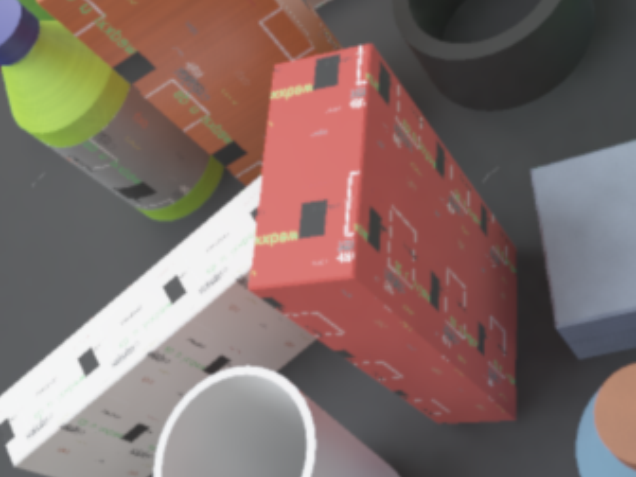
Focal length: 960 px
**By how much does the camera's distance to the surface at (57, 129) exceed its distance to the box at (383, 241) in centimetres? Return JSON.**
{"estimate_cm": 17.7}

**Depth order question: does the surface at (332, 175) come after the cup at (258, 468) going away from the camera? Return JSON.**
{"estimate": false}

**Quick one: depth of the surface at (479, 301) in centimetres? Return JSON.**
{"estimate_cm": 39.9}

